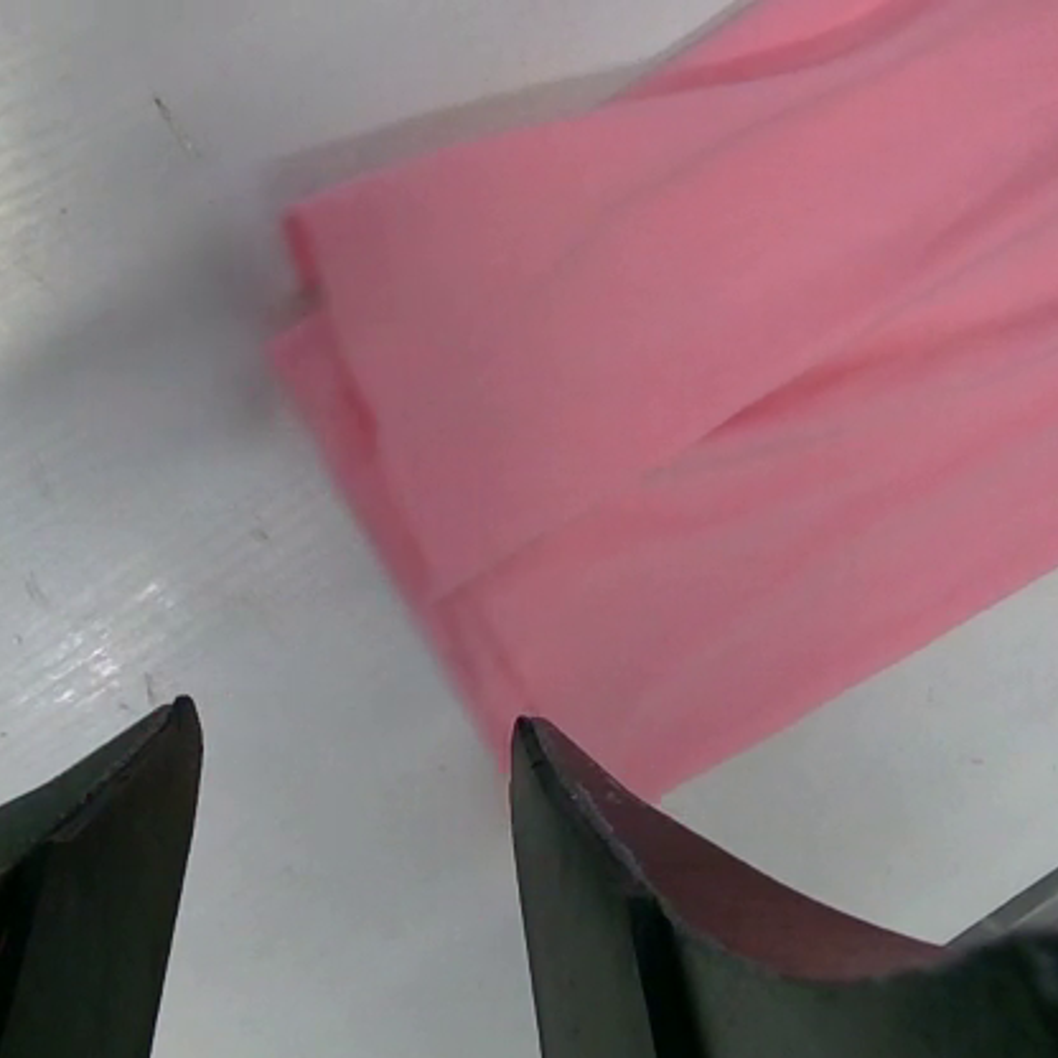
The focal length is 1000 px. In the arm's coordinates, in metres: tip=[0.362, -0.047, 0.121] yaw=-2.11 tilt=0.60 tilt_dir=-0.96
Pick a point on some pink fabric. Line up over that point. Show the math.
Pink fabric: pixel (705, 387)
Spot straight below the gripper: (254, 543)
Offset right in the picture ≈ 0.121 m
Offset up in the picture ≈ 0.037 m
Picture right, in the arm's axes = (cos(yaw), sin(yaw)) = (cos(-2.11), sin(-2.11)) = (-0.513, -0.858)
Picture up, in the arm's axes = (-sin(yaw), cos(yaw)) = (0.858, -0.513)
Move = offset right * picture right + offset up * picture up = 0.121 * (-0.513, -0.858) + 0.037 * (0.858, -0.513) = (-0.030, -0.123) m
New position = tip + move = (0.362, -0.047) + (-0.030, -0.123) = (0.332, -0.170) m
Distance to move = sqrt((-0.030)^2 + (-0.123)^2) = 0.127 m
Lined up before the move (within 0.02 m)? 0.127 >= 0.02, so no
